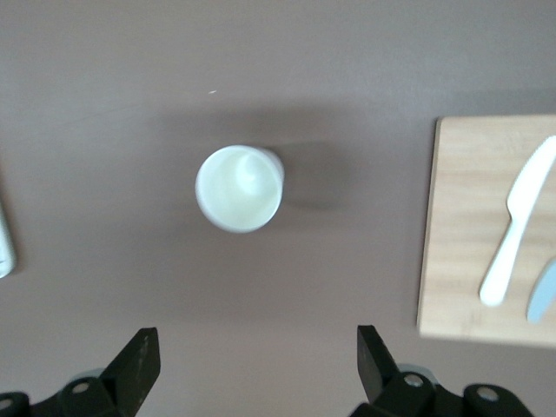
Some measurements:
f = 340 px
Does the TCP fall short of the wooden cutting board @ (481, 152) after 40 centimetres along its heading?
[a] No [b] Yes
a
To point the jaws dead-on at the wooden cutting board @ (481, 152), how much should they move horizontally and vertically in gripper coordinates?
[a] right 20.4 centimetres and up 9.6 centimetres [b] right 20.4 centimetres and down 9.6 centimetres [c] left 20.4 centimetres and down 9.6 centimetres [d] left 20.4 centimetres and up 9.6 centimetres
a
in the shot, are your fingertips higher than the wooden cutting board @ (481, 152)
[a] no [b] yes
a
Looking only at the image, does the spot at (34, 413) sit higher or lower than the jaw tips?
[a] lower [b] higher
a
